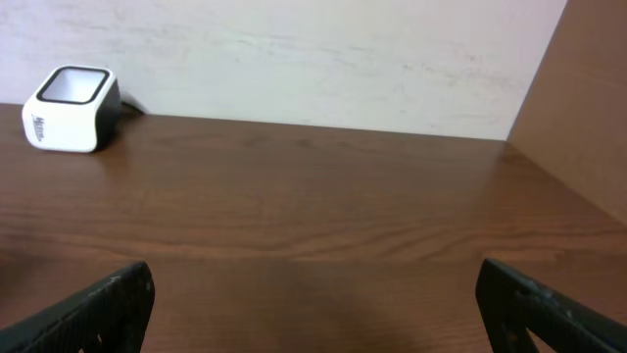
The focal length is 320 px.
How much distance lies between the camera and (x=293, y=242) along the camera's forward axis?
33.8 centimetres

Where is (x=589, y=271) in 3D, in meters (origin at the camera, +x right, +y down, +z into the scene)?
(0.316, 0.109, 0.357)

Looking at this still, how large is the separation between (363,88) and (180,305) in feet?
1.545

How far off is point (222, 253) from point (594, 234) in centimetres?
48.0

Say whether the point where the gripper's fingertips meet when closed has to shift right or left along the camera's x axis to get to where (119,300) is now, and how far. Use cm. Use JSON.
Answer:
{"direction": "left", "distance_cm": 4.7}

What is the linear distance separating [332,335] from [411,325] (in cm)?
7.1

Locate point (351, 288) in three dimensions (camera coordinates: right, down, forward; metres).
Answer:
(0.038, 0.106, 0.296)

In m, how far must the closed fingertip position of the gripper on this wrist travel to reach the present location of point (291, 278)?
0.212

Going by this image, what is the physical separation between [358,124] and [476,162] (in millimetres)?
226

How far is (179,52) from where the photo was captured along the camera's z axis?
1.718ft

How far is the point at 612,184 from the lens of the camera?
47.2 cm

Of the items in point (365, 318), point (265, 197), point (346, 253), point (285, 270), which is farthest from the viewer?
point (265, 197)

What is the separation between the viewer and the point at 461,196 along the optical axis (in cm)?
46.3

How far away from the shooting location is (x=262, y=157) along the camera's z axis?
0.488m

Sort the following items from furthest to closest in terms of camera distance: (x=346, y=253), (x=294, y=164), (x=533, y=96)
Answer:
1. (x=533, y=96)
2. (x=294, y=164)
3. (x=346, y=253)

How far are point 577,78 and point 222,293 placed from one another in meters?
0.638

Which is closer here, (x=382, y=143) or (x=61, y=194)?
(x=61, y=194)

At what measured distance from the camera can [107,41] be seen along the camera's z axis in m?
0.504

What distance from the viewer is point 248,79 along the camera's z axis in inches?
22.00

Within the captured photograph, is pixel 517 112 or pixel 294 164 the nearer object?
pixel 294 164

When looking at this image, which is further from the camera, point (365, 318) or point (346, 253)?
point (346, 253)

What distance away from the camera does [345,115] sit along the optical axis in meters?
0.612

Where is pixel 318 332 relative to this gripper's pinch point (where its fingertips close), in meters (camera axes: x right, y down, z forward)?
(0.007, 0.091, 0.158)

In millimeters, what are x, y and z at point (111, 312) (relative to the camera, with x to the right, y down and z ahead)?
(-47, 32, 74)

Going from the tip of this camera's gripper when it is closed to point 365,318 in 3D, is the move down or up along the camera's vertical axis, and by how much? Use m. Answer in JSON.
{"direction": "down", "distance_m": 0.087}

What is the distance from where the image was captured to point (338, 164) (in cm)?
49.9
